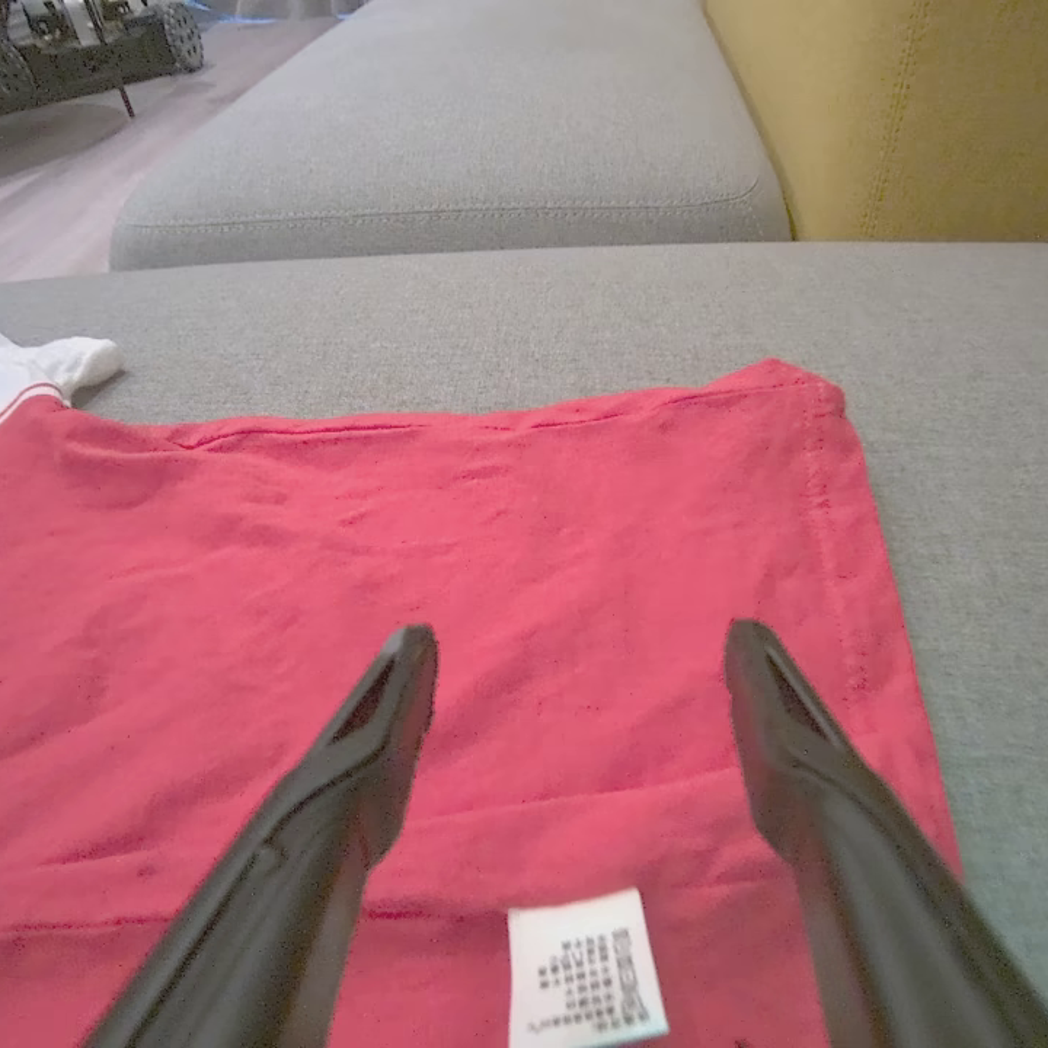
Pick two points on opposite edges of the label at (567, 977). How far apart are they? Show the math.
True span ≈ 2.6 cm
Edge pixels: (512, 987), (654, 963)
Span in pixels = sqrt((654 - 512)^2 + (987 - 963)^2) = 144 px
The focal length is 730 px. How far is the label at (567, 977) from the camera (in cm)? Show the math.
Depth = focal length * true span / span in pixels = 730 * 2.6 / 144 = 13.2 cm
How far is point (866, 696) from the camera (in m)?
0.168
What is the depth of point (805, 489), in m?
0.211
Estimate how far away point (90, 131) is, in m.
1.937
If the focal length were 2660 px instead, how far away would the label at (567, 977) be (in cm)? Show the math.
Depth = focal length * true span / span in pixels = 2660 * 2.6 / 144 = 48.0 cm
